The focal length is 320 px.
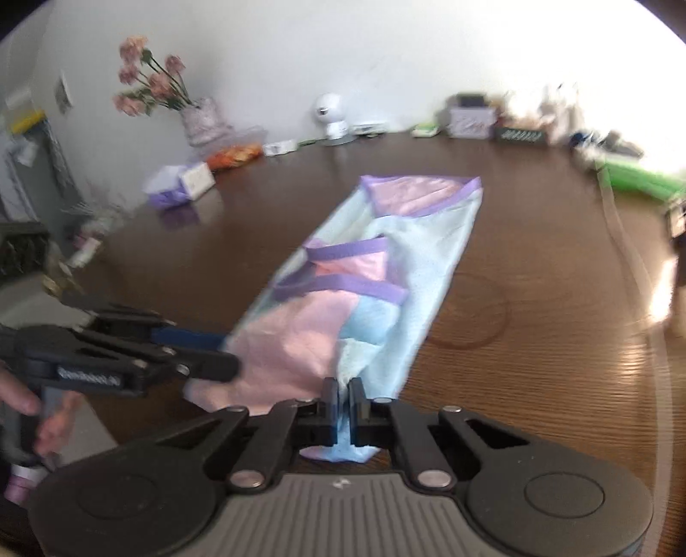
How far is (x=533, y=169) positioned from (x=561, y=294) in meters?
0.29

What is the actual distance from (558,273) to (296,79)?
0.83m

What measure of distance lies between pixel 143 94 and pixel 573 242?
119.4 cm

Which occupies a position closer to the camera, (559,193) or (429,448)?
(429,448)

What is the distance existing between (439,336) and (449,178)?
0.28 meters

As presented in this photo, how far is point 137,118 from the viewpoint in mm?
1144

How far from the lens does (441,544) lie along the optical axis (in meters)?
0.04

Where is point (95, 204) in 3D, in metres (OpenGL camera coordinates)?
(-2.133, 0.898, -2.049)

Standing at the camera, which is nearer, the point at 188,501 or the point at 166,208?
the point at 188,501

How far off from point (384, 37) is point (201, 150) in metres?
0.69

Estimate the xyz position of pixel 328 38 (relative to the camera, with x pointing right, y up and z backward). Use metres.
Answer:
(-0.030, 0.678, -0.585)

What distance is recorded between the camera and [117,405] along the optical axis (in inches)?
8.76

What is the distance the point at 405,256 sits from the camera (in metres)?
0.25

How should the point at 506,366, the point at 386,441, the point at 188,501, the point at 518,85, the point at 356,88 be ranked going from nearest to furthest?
the point at 188,501 < the point at 386,441 < the point at 506,366 < the point at 518,85 < the point at 356,88

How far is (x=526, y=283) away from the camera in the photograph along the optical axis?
0.22 m

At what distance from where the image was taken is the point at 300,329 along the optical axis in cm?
17.3

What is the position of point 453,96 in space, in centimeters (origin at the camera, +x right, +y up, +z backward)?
(25.6, 47.9, -57.1)

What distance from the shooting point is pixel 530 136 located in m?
0.46

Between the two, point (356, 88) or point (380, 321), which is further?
point (356, 88)

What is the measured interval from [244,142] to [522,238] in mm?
923

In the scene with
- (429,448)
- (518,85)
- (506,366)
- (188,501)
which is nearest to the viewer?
(188,501)

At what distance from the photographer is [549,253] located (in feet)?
0.77

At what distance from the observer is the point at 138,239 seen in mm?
569
